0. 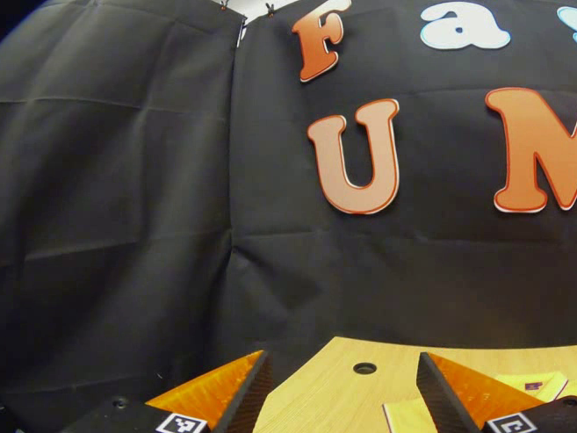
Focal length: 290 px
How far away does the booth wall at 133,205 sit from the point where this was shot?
28.4 inches

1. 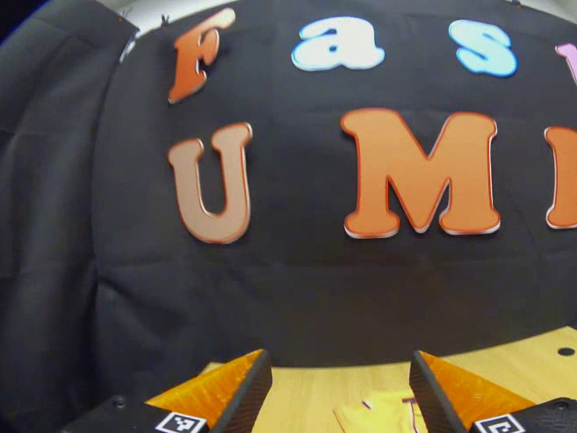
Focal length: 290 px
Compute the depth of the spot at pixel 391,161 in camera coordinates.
23.0 inches

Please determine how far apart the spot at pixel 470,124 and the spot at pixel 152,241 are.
35.6 inches

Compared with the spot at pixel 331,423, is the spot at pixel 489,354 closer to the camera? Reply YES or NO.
NO

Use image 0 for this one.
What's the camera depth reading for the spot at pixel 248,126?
37.3 inches

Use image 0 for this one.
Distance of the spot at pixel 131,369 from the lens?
24.0 inches

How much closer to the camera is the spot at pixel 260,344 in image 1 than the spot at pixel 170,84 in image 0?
4.6 inches

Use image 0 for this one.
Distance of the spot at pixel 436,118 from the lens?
22.4 inches

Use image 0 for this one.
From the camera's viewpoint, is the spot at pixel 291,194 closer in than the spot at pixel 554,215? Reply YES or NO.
NO

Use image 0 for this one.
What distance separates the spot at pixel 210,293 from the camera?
33.9 inches

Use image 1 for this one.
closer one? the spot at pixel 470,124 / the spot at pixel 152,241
the spot at pixel 470,124

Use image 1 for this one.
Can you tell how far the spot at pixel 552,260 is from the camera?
20.1 inches

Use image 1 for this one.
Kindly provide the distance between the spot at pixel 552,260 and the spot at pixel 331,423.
29.4 inches

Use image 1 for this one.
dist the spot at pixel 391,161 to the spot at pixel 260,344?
24.9 inches

